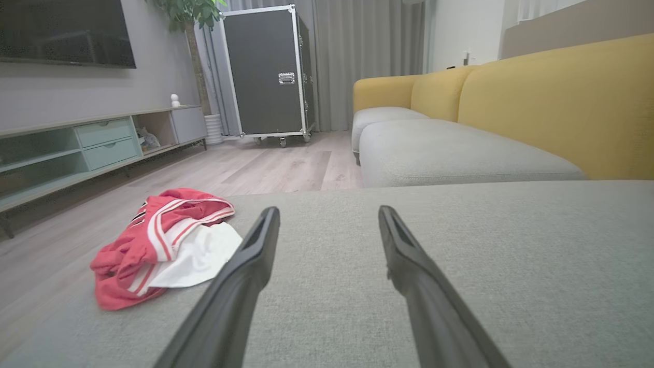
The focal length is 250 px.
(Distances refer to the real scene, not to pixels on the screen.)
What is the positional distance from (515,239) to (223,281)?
0.332 meters

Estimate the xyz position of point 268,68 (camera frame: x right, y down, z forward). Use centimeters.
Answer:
(-57.5, -114.3, 253.0)

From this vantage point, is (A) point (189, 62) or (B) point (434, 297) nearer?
(B) point (434, 297)

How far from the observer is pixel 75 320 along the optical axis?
23.5 cm

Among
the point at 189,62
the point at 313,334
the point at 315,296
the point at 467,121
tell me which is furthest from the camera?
the point at 189,62

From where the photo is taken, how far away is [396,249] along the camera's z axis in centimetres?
7.8

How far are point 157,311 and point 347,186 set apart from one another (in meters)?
1.374

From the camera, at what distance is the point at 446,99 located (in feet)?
5.785

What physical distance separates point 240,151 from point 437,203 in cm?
262.8

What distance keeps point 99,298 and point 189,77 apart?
360.8cm

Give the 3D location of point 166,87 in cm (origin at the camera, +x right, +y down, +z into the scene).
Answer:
(-175.6, -106.0, 276.9)

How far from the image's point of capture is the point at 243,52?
8.180ft

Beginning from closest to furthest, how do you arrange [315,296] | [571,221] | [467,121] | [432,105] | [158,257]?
[315,296]
[158,257]
[571,221]
[467,121]
[432,105]

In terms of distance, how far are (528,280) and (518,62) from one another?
1.237m

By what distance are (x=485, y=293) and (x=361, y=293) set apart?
11.2cm

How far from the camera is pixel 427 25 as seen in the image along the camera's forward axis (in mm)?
3225

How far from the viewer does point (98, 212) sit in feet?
4.676

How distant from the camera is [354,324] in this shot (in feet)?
0.674

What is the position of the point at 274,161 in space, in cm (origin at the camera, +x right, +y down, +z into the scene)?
(-46.9, -20.0, 227.3)

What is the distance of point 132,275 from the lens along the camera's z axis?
0.244 m

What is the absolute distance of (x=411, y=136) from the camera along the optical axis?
1027mm

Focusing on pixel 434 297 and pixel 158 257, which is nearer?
pixel 434 297

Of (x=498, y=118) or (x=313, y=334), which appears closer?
(x=313, y=334)
